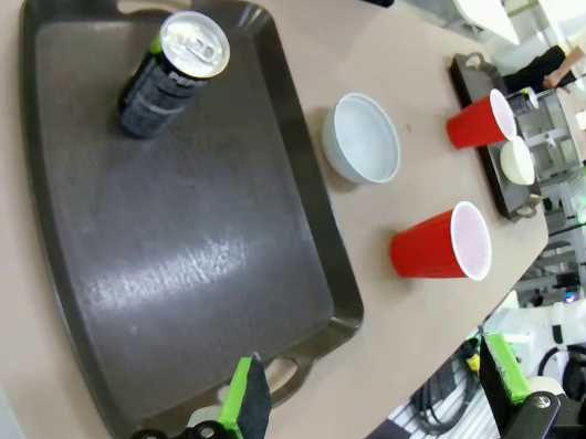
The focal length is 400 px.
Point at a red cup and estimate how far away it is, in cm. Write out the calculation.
Pixel: (484, 123)
Edge pixels: (468, 105), (493, 143)
Size in pixels = sqrt((493 - 468)**2 + (143 - 105)**2) = 45 px
True size ~ 8.4 cm
Depth = focal length * true size / size in pixels = 400 * 8.4 / 45 = 74.7 cm
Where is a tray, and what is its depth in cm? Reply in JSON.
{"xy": [195, 247], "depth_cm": 34.0}
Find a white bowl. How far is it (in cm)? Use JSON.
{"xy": [359, 138], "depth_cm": 50.9}
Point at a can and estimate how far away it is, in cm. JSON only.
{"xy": [188, 53], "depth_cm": 23.5}
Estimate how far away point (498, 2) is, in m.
1.369
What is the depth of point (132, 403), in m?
0.263
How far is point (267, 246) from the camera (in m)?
0.398
